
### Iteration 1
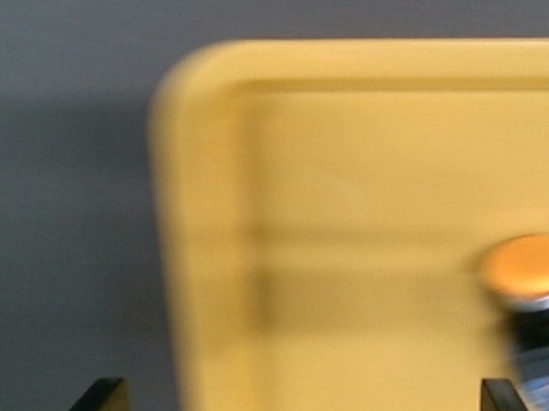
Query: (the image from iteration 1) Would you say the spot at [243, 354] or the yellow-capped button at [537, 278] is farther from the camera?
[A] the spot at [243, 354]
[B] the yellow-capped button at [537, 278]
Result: A
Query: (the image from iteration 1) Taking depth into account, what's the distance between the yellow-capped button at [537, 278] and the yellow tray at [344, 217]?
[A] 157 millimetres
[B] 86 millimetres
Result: B

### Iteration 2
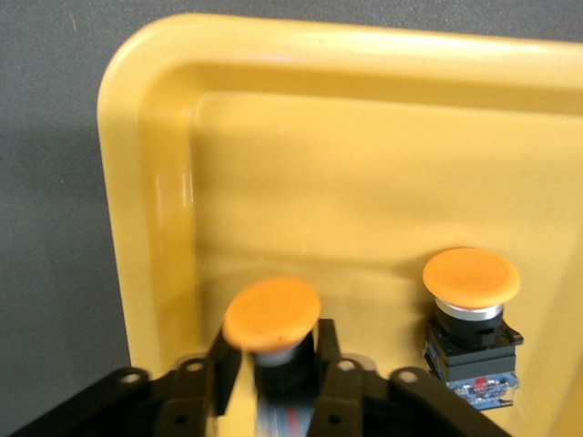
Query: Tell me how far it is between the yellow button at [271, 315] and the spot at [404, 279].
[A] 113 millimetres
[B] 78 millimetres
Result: B
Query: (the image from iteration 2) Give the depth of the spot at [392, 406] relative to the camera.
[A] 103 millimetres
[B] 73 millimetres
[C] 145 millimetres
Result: A
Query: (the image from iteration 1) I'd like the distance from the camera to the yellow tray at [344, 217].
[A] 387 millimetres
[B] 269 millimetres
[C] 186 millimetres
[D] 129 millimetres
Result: B
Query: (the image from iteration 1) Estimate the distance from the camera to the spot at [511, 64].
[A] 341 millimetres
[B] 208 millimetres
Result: B
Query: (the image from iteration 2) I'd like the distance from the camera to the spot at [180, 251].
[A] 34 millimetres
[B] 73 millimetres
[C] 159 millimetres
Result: C
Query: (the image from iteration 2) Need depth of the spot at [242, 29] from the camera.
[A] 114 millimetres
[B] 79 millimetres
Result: A
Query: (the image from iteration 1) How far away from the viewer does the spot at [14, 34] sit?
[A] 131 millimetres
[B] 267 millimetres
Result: B
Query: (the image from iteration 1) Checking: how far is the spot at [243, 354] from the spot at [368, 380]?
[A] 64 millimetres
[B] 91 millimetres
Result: A
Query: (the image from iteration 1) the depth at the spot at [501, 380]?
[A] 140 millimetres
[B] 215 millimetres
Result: A
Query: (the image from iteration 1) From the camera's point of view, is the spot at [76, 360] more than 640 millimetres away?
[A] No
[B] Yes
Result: A
